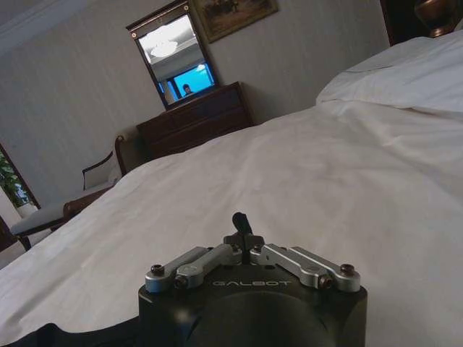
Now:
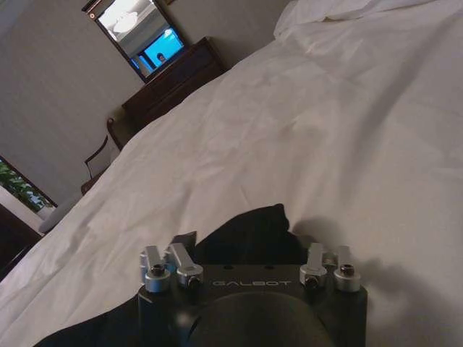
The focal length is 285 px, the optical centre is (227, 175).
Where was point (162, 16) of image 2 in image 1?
[200, 52]
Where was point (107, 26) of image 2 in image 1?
[145, 48]
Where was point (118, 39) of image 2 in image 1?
[152, 62]
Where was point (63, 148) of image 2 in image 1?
[65, 151]
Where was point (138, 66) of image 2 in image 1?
[163, 91]
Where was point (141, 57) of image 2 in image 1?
[169, 83]
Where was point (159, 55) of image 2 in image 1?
[185, 86]
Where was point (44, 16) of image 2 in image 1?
[88, 24]
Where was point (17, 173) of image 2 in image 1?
[10, 164]
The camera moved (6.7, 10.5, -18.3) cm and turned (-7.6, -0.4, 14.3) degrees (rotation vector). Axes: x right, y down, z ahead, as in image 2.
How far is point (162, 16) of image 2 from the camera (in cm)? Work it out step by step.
In image 1: (200, 52)
Lens distortion: small
Without the rotation = (200, 52) rotated by (7.6, 0.4, -14.3) degrees = (164, 16)
Parallax in x = 164 - 162 = 2 px, too small to triangulate
Depth ~ 309.8 cm
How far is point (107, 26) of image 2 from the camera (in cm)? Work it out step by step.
In image 1: (145, 48)
Lens distortion: small
Without the rotation = (145, 48) rotated by (7.6, 0.4, -14.3) degrees = (106, 27)
Parallax in x = 106 - 107 = -1 px, too small to triangulate
Depth ~ 313.6 cm
